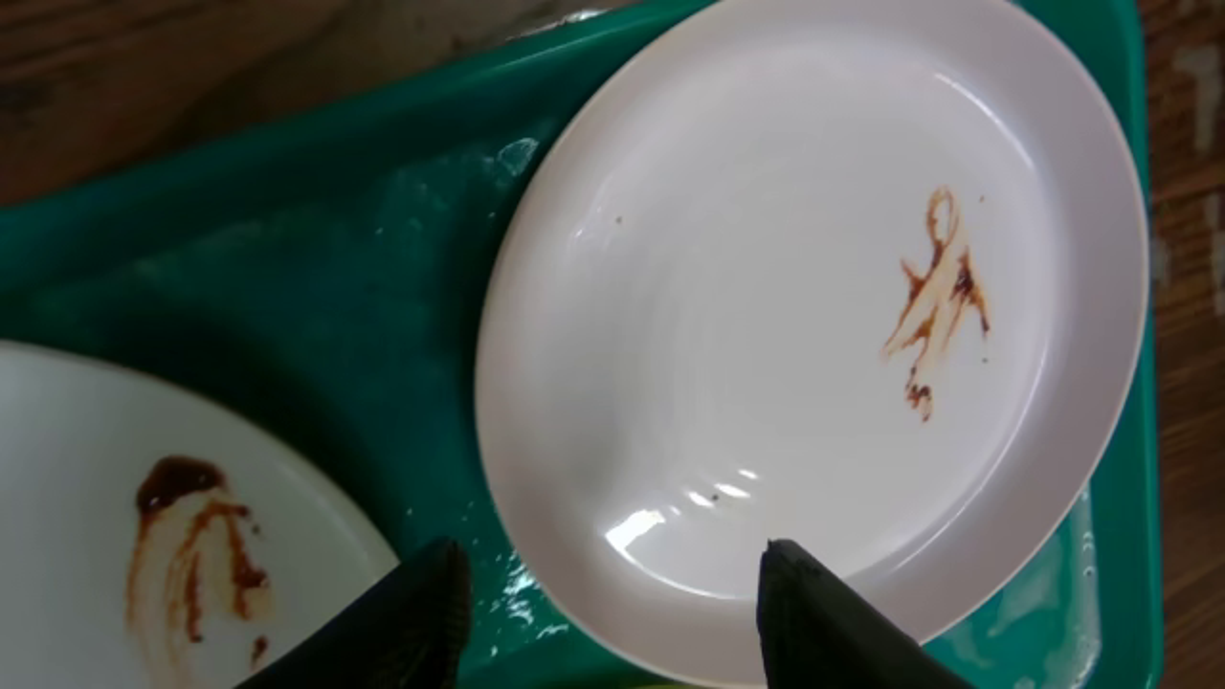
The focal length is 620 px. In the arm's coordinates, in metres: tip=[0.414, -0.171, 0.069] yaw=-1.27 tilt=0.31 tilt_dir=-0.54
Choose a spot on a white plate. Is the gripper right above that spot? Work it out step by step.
White plate: at (814, 326)
Where the gripper would land: (549, 419)
Gap right in the picture ~ 0.074 m
Gap up in the picture ~ 0.020 m
Picture right, in the arm's axes = (cos(yaw), sin(yaw)) = (cos(-1.27), sin(-1.27)) = (0.296, -0.955)
Picture up, in the arm's axes = (-sin(yaw), cos(yaw)) = (0.955, 0.296)
Move = gap right * picture right + gap up * picture up = 0.074 * (0.296, -0.955) + 0.020 * (0.955, 0.296) = (0.041, -0.065) m
New position = tip + move = (0.414, -0.171) + (0.041, -0.065) = (0.455, -0.236) m
Length of the move = sqrt(0.041**2 + (-0.065)**2) = 0.077 m
Lined up (within 0.02 m)? 0.077 >= 0.02, so no
